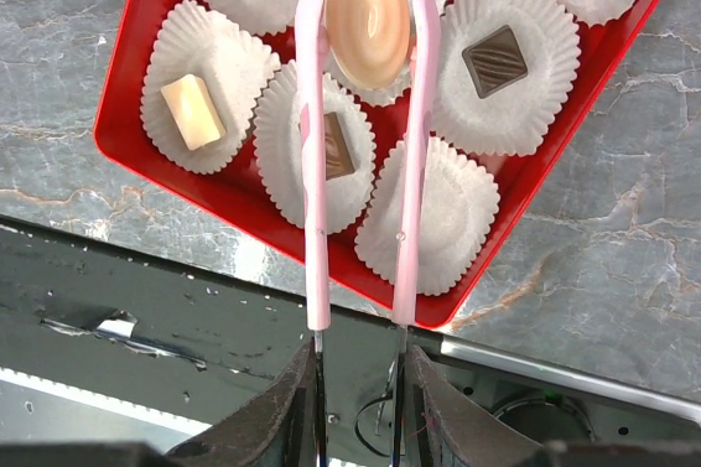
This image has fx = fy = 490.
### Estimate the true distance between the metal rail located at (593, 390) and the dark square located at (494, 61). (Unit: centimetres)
20.5

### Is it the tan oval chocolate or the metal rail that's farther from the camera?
metal rail

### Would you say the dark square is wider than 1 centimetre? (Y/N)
Y.

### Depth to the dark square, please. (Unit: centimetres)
24.0

